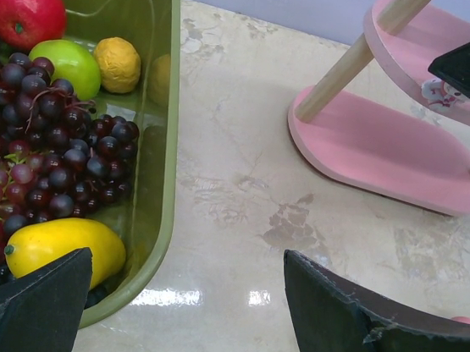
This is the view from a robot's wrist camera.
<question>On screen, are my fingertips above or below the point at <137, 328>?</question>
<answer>In the shot, the fingertips are above the point at <137, 328>.</answer>
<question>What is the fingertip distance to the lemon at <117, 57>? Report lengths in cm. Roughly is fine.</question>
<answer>The fingertips are 31 centimeters from the lemon at <117, 57>.</answer>
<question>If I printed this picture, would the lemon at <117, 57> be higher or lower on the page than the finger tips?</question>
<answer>The lemon at <117, 57> is higher in the picture.</answer>
